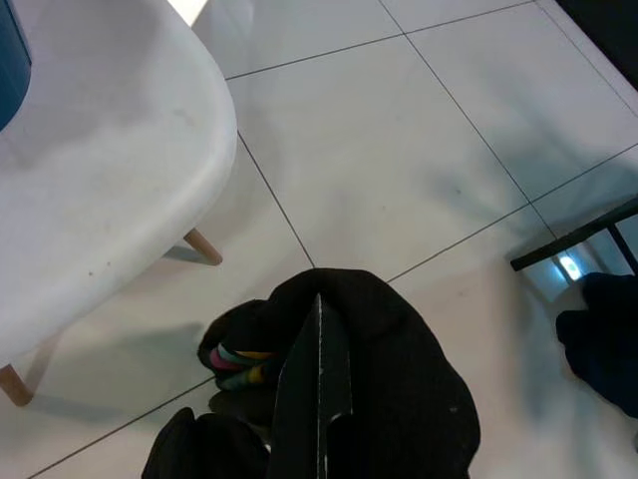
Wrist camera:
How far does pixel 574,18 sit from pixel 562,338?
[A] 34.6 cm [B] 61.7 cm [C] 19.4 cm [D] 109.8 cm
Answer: [D]
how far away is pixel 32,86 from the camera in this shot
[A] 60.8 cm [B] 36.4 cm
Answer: [B]
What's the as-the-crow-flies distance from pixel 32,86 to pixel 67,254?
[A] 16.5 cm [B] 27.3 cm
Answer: [A]
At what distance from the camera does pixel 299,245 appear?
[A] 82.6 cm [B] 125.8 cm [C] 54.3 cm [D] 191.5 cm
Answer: [A]
